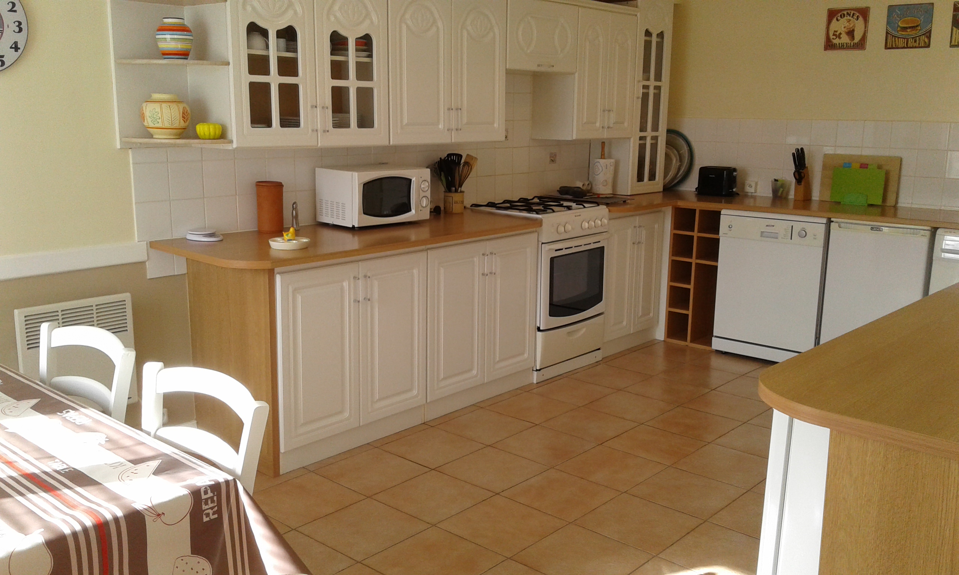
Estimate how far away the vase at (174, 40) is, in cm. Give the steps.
Opposite edges: (174, 17), (174, 58)
True size ≈ 15.9 cm
Apparent size = 58 - 17 = 41 px
Focal length ≈ 800 px
Distance from the camera = focal length * true size / apparent size = 800 * 15.9 / 41 = 310.2 cm
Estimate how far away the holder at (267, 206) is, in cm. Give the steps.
Opposite edges: (269, 180), (270, 232)
True size ≈ 22.7 cm
Apparent size = sqrt((270 - 269)^2 + (232 - 180)^2) = 52 px
Distance from the camera = focal length * true size / apparent size = 800 * 22.7 / 52 = 349.2 cm
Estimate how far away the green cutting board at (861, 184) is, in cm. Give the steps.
Opposite edges: (831, 184), (884, 184)
True size ≈ 30.9 cm
Apparent size = 884 - 831 = 53 px
Distance from the camera = focal length * true size / apparent size = 800 * 30.9 / 53 = 466.4 cm
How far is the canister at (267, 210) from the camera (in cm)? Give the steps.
Opposite edges: (269, 180), (270, 232)
True size ≈ 22.8 cm
Apparent size = sqrt((270 - 269)^2 + (232 - 180)^2) = 52 px
Distance from the camera = focal length * true size / apparent size = 800 * 22.8 / 52 = 350.8 cm
